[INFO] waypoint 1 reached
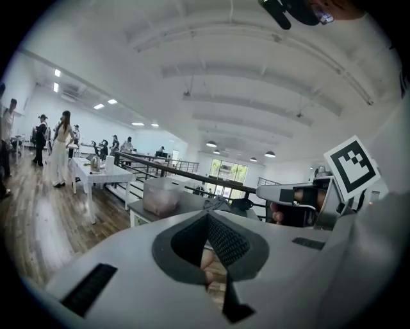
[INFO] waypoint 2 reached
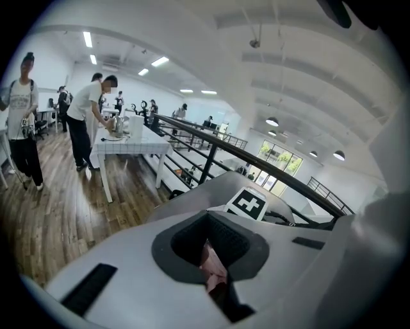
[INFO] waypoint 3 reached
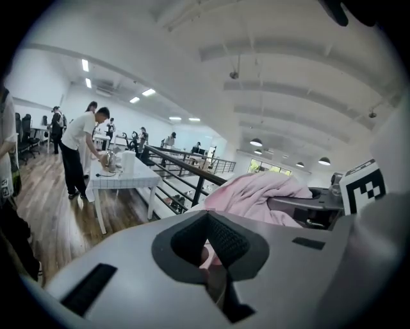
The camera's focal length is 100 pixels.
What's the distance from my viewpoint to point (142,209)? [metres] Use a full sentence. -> Measured from the camera, point (142,209) is 1.39 m away.
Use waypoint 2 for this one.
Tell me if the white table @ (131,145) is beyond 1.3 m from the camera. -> no
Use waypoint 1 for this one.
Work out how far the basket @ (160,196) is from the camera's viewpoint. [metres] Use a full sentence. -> Along the camera's viewing axis, the basket @ (160,196) is 0.63 m out.
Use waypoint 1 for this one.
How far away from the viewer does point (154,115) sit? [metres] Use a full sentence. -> The camera sees point (154,115) at a depth of 2.73 m.
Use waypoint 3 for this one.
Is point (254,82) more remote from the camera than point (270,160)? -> no
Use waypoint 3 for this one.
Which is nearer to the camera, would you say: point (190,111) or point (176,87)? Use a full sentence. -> Of the two, point (190,111) and point (176,87), the one nearest the camera is point (176,87).
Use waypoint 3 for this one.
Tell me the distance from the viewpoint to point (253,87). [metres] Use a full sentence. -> The distance from the camera to point (253,87) comes out to 2.46 m.
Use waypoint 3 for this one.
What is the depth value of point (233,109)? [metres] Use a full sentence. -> Point (233,109) appears at a camera distance of 4.35 m.
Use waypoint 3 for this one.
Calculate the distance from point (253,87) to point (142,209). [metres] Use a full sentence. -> As the crow flies, point (253,87) to point (142,209) is 4.33 m.
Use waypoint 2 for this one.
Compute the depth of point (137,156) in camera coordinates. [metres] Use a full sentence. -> As far as I can tell, point (137,156) is 1.92 m from the camera.
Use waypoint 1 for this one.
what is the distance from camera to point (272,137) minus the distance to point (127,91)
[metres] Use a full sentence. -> Subtracting the depth of point (127,91) from that of point (272,137) gives 3.25 m.
